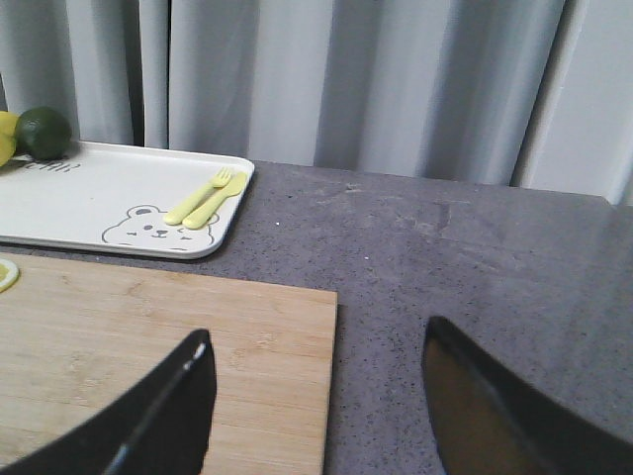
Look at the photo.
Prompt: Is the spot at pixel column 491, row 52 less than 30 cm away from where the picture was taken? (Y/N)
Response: N

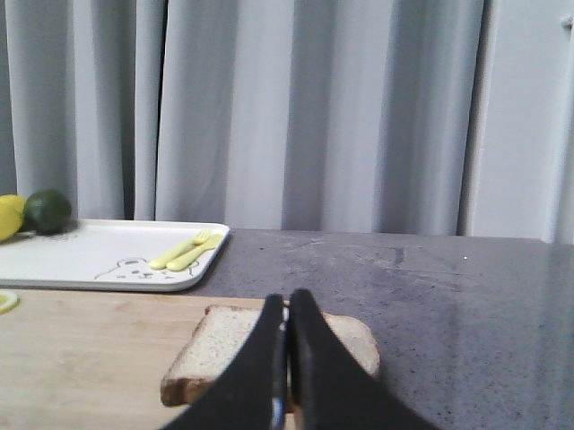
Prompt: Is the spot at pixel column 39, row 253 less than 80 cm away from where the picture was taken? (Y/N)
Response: Y

